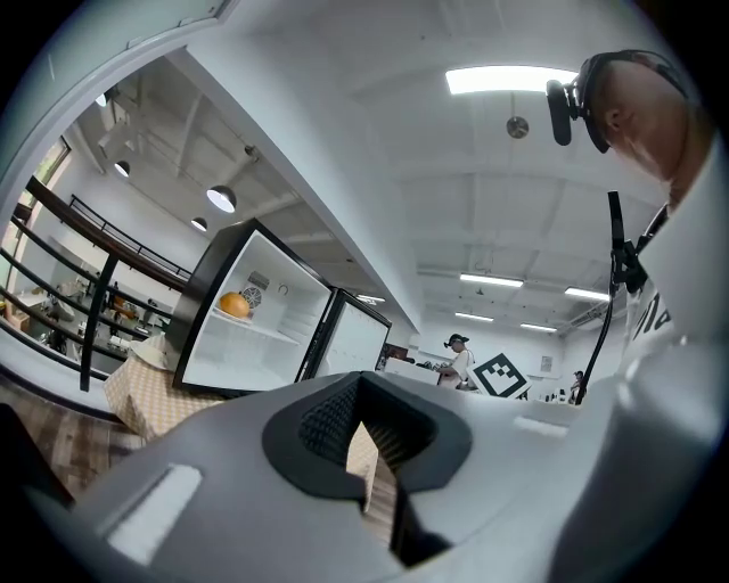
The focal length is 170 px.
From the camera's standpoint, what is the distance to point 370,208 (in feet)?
7.437

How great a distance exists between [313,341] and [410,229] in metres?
3.514

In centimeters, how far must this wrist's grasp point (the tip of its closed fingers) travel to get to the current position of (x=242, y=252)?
41.7

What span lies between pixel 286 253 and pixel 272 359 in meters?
0.468

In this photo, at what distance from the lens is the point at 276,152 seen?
1061 mm

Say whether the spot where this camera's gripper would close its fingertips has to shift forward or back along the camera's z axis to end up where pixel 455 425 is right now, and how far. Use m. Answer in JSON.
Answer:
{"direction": "back", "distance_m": 0.060}

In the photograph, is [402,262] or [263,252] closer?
[263,252]

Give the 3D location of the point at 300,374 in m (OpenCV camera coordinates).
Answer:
(-0.232, 0.319, 0.594)

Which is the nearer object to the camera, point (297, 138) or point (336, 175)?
point (297, 138)

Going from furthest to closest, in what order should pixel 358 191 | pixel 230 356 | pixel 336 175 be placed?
pixel 358 191
pixel 336 175
pixel 230 356

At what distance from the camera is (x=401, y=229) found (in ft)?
10.705

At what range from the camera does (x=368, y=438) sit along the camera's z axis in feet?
1.598

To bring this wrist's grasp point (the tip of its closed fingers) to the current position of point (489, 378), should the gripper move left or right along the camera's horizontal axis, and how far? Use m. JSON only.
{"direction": "right", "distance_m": 0.148}

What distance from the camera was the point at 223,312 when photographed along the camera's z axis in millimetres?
396

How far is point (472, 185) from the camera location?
218.5 centimetres

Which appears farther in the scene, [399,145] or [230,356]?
[399,145]

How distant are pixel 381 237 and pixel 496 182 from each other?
79.69 inches

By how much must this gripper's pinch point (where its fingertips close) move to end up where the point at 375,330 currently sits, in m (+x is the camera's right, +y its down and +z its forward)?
(0.061, 0.148, 0.724)

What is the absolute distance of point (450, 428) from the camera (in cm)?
4.8

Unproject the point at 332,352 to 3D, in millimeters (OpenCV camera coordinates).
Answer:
(-117, 249, 657)

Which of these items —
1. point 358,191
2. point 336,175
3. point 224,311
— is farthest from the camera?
point 358,191

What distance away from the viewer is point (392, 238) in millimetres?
2962

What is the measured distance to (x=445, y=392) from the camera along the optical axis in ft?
0.246

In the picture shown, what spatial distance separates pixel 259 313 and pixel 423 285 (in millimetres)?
5052

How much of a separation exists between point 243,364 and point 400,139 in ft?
9.880

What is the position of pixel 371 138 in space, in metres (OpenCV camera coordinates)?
(0.151, -2.176, 1.983)

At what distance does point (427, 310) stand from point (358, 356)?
6109mm
